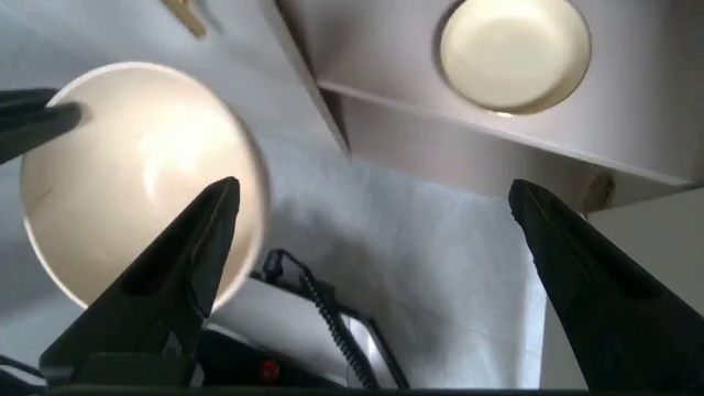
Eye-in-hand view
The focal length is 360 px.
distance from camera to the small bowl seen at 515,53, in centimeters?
37.6 centimeters
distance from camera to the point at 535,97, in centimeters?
36.5 centimeters
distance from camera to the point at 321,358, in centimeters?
72.8 centimeters
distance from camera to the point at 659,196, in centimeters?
36.3 centimeters
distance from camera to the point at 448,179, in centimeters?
62.9 centimeters
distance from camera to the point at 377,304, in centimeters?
73.1 centimeters
